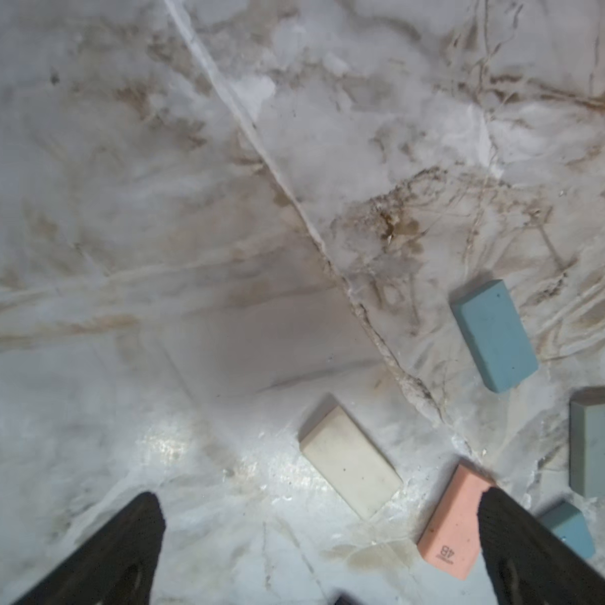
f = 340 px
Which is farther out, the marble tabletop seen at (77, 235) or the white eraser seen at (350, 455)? the white eraser
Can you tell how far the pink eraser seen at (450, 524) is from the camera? 15.9 cm
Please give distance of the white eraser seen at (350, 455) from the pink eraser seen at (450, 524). 5.5 cm
